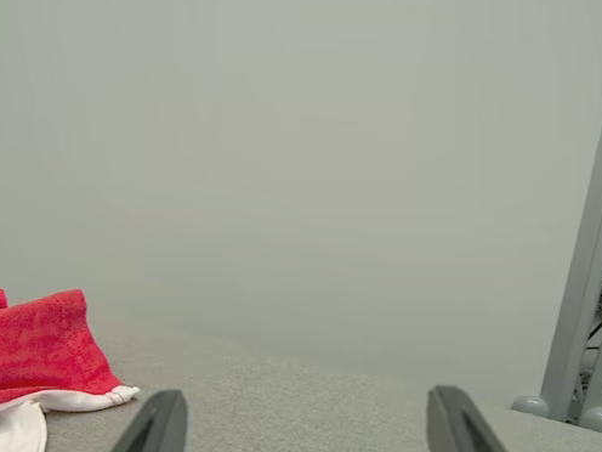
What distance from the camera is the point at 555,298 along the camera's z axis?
1.949 feet

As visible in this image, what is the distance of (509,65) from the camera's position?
0.57m

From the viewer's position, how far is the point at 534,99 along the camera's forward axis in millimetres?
565

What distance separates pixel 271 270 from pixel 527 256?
0.953ft

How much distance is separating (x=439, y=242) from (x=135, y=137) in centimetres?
39.7

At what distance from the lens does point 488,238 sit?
608mm

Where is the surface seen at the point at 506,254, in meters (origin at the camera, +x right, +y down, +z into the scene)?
(0.205, 0.030, 0.604)

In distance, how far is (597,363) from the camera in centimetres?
59.2

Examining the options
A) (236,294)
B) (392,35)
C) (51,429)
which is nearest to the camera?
(51,429)

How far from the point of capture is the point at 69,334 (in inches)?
13.79

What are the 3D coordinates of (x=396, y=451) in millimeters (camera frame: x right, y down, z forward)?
(50, 120, 307)

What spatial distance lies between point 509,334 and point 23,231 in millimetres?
691

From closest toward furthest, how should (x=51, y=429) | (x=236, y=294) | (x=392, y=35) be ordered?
(x=51, y=429) → (x=392, y=35) → (x=236, y=294)

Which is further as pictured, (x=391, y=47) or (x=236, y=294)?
(x=236, y=294)

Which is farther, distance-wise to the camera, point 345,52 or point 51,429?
point 345,52

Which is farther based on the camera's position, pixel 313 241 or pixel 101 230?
pixel 101 230

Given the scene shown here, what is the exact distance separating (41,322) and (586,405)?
0.54 m

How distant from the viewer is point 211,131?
2.342 feet

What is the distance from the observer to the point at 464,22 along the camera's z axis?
0.58 metres

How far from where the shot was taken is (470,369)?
64.7 centimetres

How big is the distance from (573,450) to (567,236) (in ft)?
0.95

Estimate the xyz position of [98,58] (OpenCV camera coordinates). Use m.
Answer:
(-0.248, -0.201, 0.757)

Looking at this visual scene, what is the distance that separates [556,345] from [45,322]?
49.3cm
